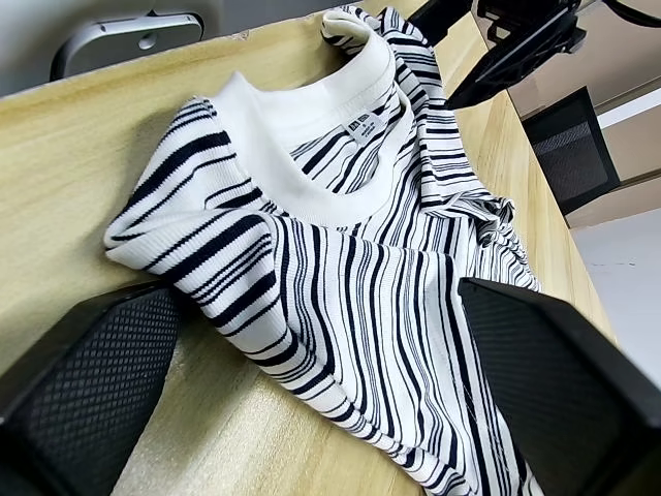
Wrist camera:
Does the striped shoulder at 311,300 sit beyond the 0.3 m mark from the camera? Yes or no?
No
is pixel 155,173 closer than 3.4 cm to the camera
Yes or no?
No
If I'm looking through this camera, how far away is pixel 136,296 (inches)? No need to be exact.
Approximately 3 in
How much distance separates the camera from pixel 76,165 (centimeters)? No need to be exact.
Approximately 8 cm
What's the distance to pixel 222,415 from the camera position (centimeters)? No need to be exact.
Approximately 10 cm
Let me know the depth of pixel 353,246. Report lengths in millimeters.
Approximately 136 mm
